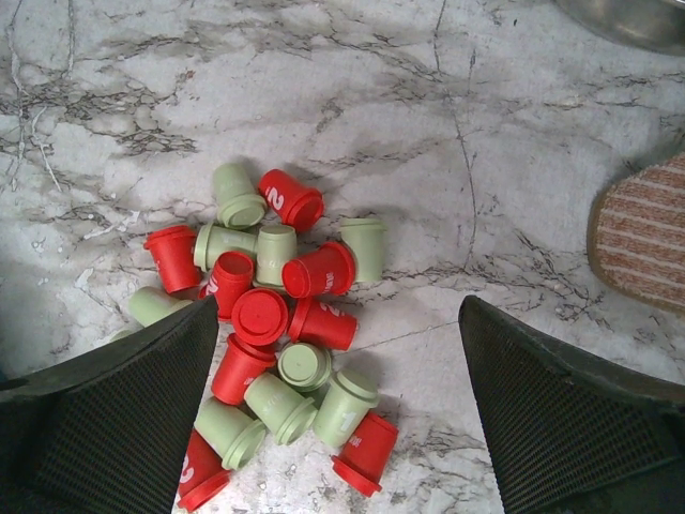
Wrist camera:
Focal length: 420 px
Suppose the green-lidded cup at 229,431 were carried across to the other side of the gripper. Would the gripper then be to the right of it, as the camera sees it? No.
Suppose the planner mirrors the frame horizontally. Which side, left or right, holds the green-lidded cup? Right.
In photo terms, if a rope tied to the pink striped cloth at 636,246 is pulled rightwards, does the pink striped cloth at 636,246 move away from the centre or toward the centre? Away from the centre.
To turn away from the pink striped cloth at 636,246, should the wrist camera pan right or left? Left.
